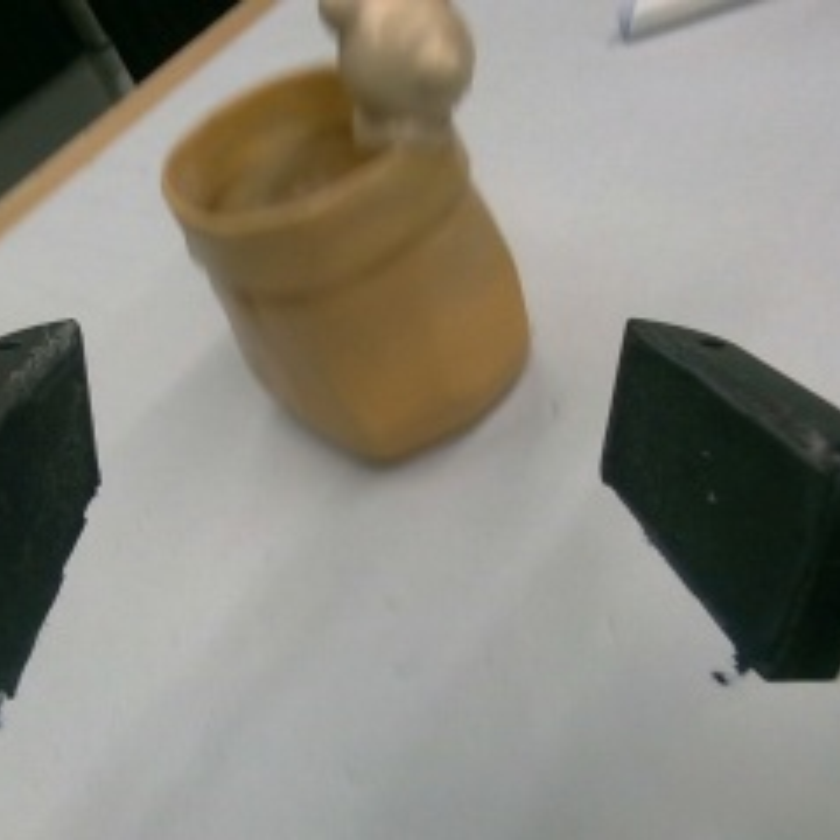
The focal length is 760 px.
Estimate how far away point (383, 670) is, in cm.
16.9
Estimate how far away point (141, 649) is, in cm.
19.6
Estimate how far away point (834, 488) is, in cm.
7.2
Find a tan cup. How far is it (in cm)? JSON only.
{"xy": [344, 236], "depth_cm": 15.9}
